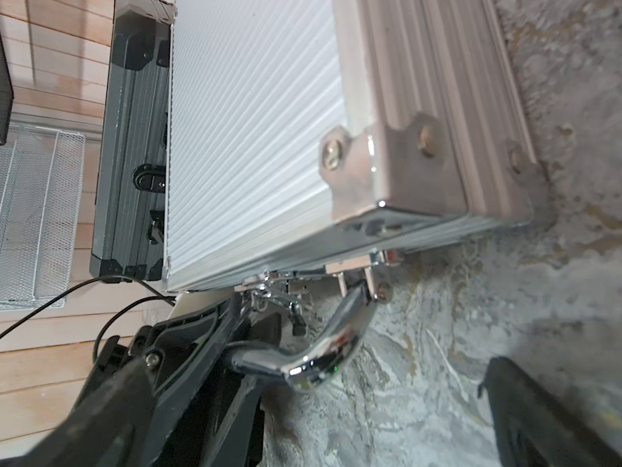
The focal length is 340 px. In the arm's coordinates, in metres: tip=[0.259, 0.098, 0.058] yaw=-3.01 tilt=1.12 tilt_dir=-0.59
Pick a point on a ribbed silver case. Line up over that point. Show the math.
Ribbed silver case: at (256, 103)
Going straight down, the gripper lands at: (440, 352)
Offset right in the picture ≈ -0.023 m
Offset up in the picture ≈ 0.079 m
Picture right, in the arm's axes = (cos(yaw), sin(yaw)) = (cos(-3.01), sin(-3.01)) = (-0.991, -0.131)
Picture up, in the arm's axes = (-sin(yaw), cos(yaw)) = (0.131, -0.991)
Move = offset right × picture right + offset up × picture up = -0.023 × (-0.991, -0.131) + 0.079 × (0.131, -0.991) = (0.033, -0.075) m
Target = tip + move = (0.259, 0.098) + (0.033, -0.075) = (0.292, 0.023) m
Distance to move = √(0.033² + (-0.075)²) = 0.082 m
Lined up to begin with (within 0.02 m)? 0.082 ≥ 0.02, so no
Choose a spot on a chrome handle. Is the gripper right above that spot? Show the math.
Chrome handle: at (318, 347)
Going straight down, the gripper lands at: (440, 352)
Offset right in the picture ≈ -0.018 m
Offset up in the picture ≈ 0.002 m
Picture right, in the arm's axes = (cos(yaw), sin(yaw)) = (cos(-3.01), sin(-3.01)) = (-0.991, -0.131)
Picture up, in the arm's axes = (-sin(yaw), cos(yaw)) = (0.131, -0.991)
Move = offset right × picture right + offset up × picture up = -0.018 × (-0.991, -0.131) + 0.002 × (0.131, -0.991) = (0.018, 0.000) m
Target = tip + move = (0.259, 0.098) + (0.018, 0.000) = (0.277, 0.098) m
Distance to move = √(0.018² + 0.000²) = 0.018 m
Lined up (within 0.02 m)? 0.018 < 0.02, so yes
